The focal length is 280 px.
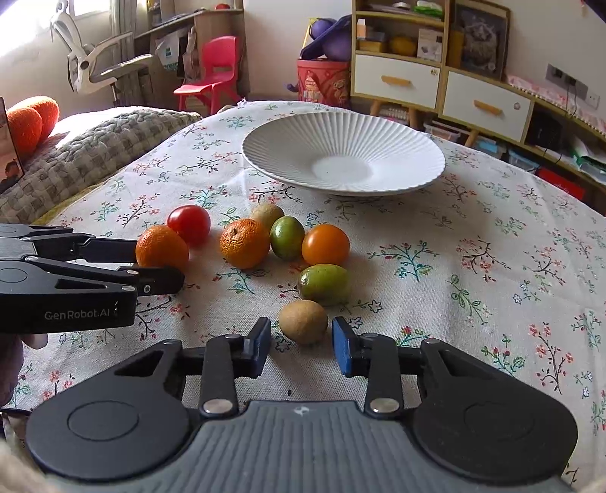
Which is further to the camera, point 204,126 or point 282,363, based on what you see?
point 204,126

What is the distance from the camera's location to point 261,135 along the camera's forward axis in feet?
0.973

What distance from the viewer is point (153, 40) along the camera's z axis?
1343mm

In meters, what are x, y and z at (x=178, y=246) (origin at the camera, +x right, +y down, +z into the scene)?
(-0.085, -0.008, 0.183)

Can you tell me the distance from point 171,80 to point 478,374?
7.387ft

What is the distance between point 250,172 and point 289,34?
1.463 m

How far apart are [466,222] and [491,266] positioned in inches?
2.32

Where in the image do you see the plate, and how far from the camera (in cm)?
[288,137], 31.7 cm

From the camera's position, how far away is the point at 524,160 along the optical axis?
0.877 metres

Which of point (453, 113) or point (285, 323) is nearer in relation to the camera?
point (285, 323)

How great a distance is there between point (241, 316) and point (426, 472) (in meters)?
0.152

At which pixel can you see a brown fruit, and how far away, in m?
[303,321], 0.150 m

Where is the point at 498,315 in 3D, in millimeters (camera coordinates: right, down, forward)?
(145, 42, 167)

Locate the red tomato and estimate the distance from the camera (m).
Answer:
(188, 224), 0.207 m

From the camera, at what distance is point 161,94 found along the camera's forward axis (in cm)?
162.2

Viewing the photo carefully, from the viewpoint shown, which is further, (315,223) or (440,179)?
(440,179)

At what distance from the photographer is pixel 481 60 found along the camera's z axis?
0.833 metres

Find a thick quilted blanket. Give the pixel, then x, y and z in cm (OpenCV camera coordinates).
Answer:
(95,152), at (-32.0, -16.4, 33.1)

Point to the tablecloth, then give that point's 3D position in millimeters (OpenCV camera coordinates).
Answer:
(474, 235), at (162, -21, 228)

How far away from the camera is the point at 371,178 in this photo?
0.281m

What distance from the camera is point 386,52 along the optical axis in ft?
3.115

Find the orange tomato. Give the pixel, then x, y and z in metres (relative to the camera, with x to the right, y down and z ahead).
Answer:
[326,245], at (0.017, -0.008, 0.188)

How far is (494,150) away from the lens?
942 millimetres
